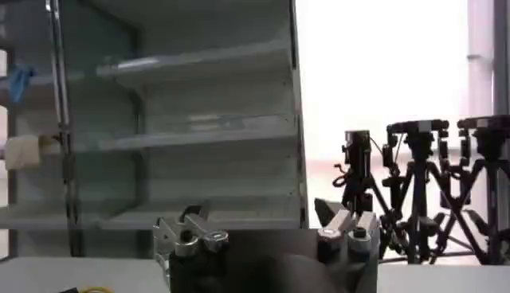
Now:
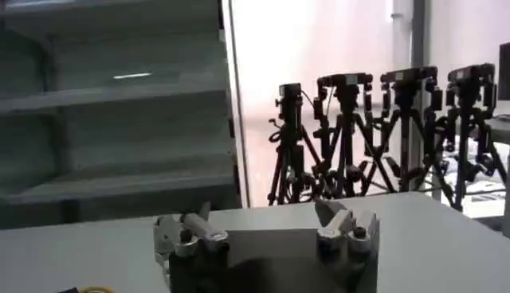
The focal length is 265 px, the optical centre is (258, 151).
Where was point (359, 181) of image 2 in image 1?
[435, 236]
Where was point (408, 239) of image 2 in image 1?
out of view
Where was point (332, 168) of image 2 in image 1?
[403, 219]
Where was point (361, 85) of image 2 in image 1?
[435, 132]
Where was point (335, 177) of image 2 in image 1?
[406, 229]
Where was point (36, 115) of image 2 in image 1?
[127, 152]
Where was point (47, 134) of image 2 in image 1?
[133, 168]
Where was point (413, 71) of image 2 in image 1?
[498, 118]
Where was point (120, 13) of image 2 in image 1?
[204, 68]
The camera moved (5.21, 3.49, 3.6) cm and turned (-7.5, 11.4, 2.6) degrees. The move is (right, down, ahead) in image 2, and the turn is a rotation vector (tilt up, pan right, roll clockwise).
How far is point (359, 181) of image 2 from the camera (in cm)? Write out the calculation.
In image 1: (435, 236)
Lens distortion: small
Corrected for the turn = (435, 236) rotated by (7.5, -11.4, -2.6) degrees = (366, 187)
Shift in x = 366 - 359 = 7 px, too small to triangulate
Depth by eye ~ 129.0 cm
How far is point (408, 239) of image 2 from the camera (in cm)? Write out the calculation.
In image 1: out of view, so can't triangulate
Depth by eye ~ 38.5 cm
